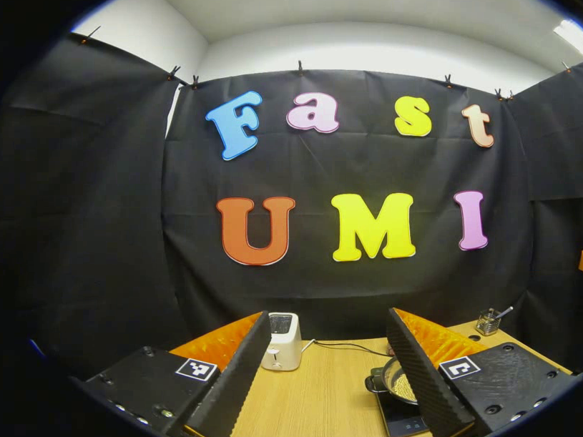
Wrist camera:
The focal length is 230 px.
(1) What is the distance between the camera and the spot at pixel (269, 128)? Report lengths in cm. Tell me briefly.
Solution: Relative to the camera, the spot at pixel (269, 128) sits at a depth of 86.0 cm.
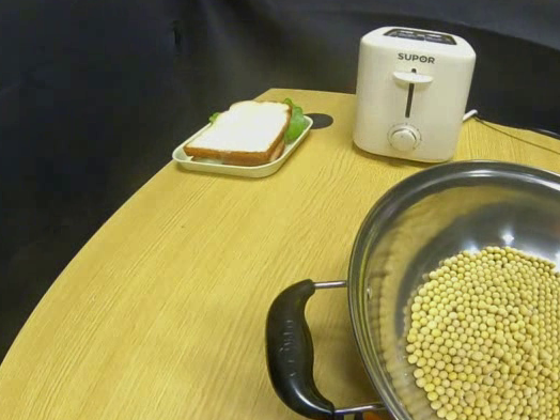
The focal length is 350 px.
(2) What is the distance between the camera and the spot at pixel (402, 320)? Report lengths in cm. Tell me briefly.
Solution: Relative to the camera, the spot at pixel (402, 320) sits at a depth of 18.9 cm.
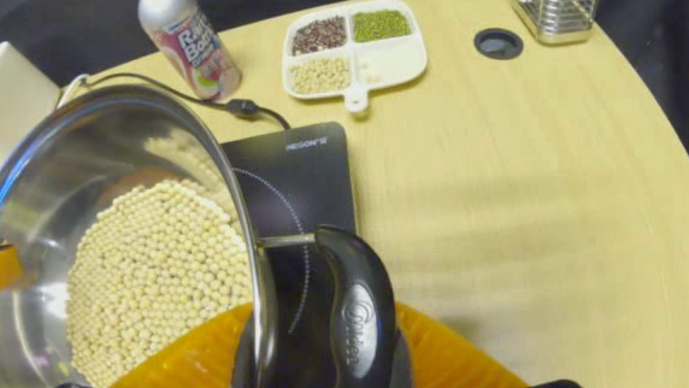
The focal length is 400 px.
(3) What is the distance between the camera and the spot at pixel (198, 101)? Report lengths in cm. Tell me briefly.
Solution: Relative to the camera, the spot at pixel (198, 101) sits at a depth of 43.7 cm.
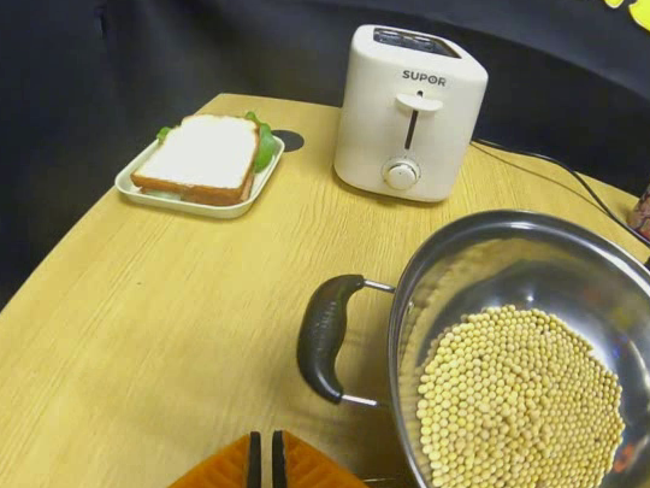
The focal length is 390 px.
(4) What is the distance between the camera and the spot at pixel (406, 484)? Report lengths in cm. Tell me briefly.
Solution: Relative to the camera, the spot at pixel (406, 484) sits at a depth of 16.5 cm.
